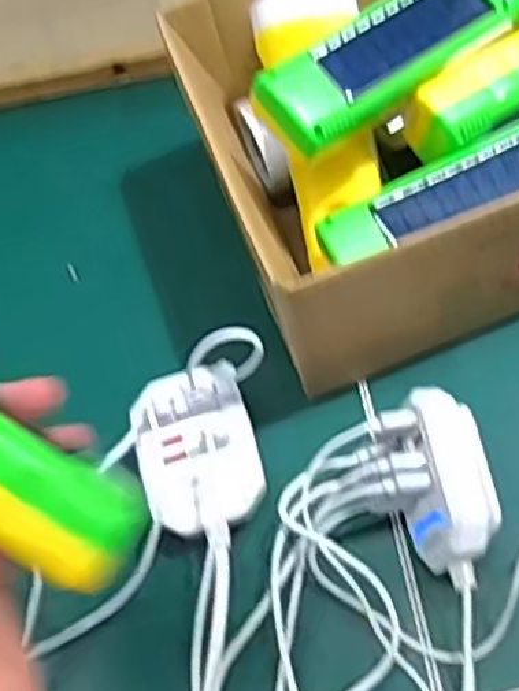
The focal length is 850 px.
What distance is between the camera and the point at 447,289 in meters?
0.376

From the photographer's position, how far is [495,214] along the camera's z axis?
33.7cm

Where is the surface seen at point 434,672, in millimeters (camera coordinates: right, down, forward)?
(76, 138, 367)

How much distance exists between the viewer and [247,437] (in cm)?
40.3

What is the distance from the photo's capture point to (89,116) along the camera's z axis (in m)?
0.531

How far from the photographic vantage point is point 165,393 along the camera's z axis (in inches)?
15.93

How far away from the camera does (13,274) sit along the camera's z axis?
0.486 metres

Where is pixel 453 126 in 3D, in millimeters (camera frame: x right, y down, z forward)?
(86, -97, 364)

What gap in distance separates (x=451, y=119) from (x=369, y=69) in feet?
0.139

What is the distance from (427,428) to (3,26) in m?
0.416

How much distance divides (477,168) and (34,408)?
0.210 meters

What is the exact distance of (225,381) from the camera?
0.412 metres

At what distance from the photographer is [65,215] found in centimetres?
50.4

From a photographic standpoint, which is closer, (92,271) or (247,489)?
(247,489)

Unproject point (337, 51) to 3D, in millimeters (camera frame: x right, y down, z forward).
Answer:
(34, -127, 359)

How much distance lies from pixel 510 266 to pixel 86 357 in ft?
0.736

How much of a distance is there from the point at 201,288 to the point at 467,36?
0.195 meters

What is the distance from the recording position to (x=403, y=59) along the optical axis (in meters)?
0.363

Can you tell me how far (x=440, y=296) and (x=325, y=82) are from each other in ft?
0.354
